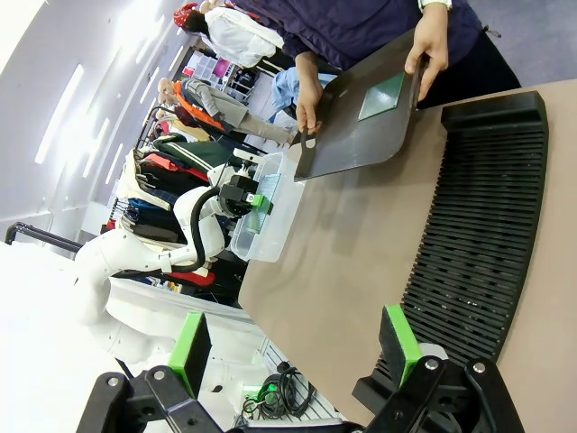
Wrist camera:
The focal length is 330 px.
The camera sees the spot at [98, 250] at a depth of 0.79 meters.
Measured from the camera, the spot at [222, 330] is 2.07 meters away.
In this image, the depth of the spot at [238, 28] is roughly 2.14 meters.
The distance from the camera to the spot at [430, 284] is 0.43 meters.
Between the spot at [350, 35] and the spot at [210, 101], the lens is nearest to the spot at [350, 35].
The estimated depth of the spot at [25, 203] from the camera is 2.65 meters.
